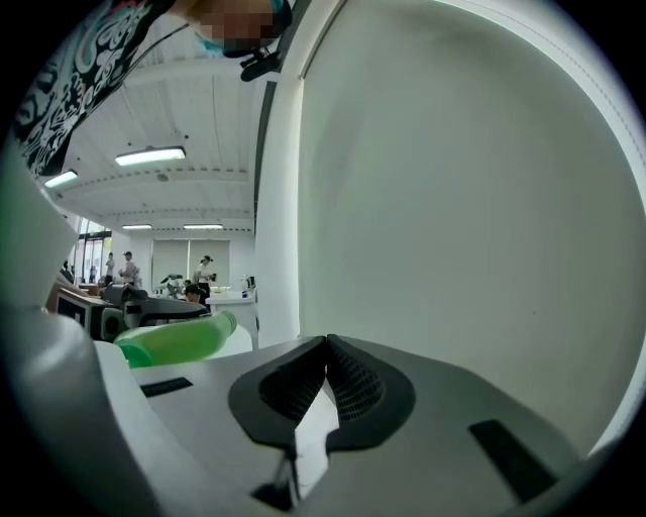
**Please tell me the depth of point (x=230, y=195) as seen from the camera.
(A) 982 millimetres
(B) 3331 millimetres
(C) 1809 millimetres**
B

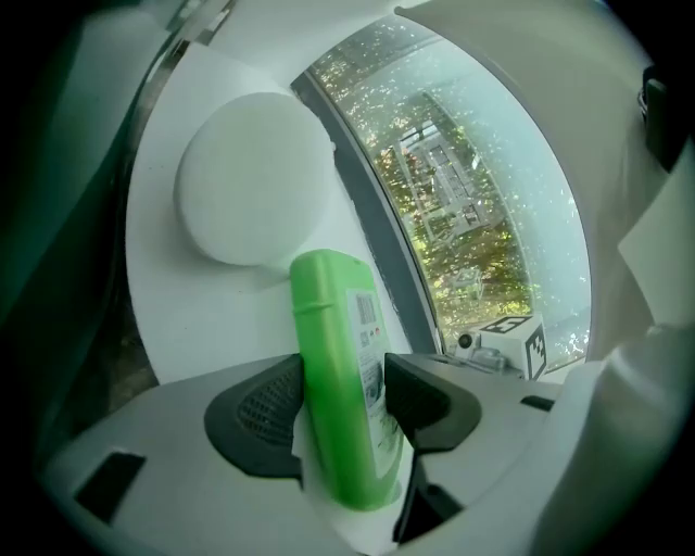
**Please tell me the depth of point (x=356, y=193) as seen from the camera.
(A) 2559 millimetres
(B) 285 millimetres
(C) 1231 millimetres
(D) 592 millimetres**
B

